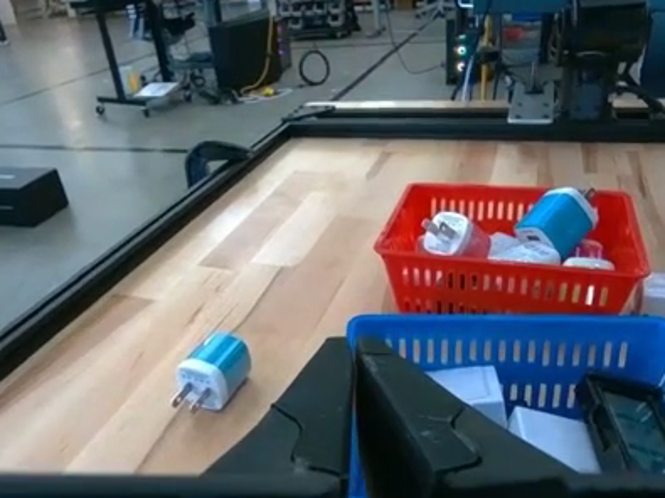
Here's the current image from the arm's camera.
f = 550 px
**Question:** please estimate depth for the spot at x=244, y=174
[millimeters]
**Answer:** 631 millimeters

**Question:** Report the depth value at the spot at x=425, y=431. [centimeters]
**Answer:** 6.7 centimeters

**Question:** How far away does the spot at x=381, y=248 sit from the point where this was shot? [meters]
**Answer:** 0.349 meters

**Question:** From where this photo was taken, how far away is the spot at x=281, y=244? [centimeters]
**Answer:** 47.9 centimeters

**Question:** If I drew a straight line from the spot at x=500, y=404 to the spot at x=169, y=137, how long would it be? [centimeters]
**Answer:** 356.7 centimeters

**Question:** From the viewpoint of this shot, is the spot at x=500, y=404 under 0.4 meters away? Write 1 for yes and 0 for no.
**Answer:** 1

